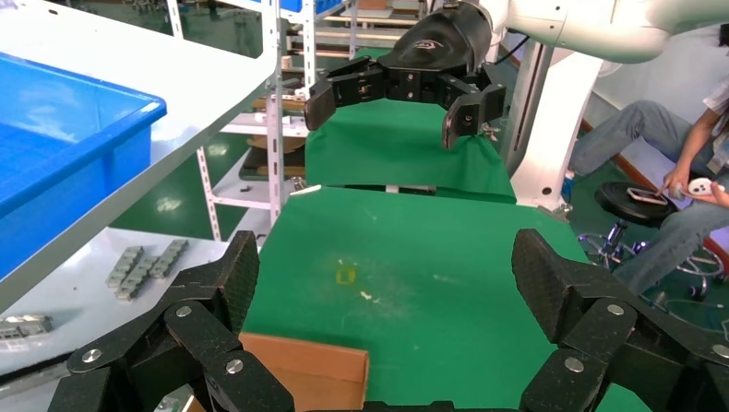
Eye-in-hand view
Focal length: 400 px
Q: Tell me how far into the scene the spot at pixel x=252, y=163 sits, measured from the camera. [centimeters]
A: About 194.5 cm.
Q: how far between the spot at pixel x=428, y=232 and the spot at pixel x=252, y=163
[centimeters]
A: Close to 136.6 cm.
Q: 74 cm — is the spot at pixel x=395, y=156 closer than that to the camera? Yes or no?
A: No
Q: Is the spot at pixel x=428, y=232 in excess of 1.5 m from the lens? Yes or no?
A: No
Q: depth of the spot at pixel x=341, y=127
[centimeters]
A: Depth: 132.7 cm.
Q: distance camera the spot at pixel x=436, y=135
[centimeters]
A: Close to 128.4 cm.
